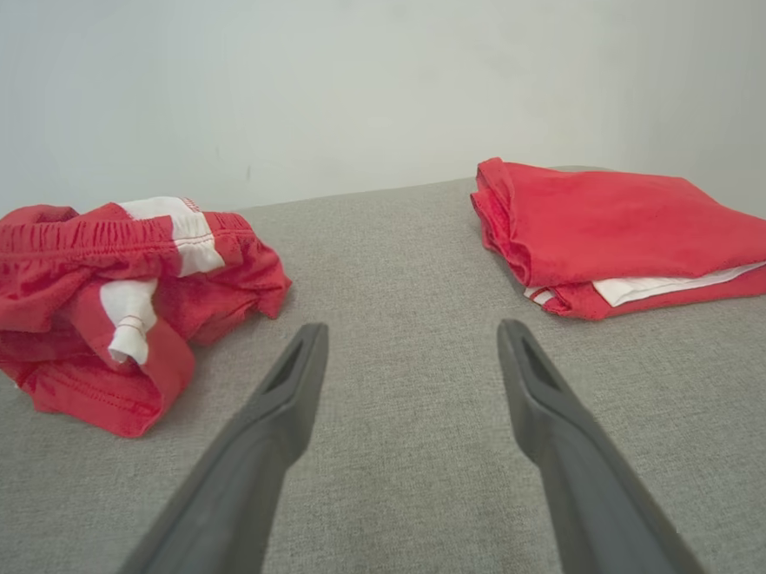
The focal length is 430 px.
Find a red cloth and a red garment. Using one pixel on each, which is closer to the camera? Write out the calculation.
Red cloth: at (583, 227), depth ≈ 29.3 cm
Red garment: at (81, 304), depth ≈ 19.6 cm
Compare the depths: 19.6 < 29.3
Closer to the camera: red garment
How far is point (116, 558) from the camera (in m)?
0.172
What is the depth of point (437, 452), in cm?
19.9
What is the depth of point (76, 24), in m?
0.484
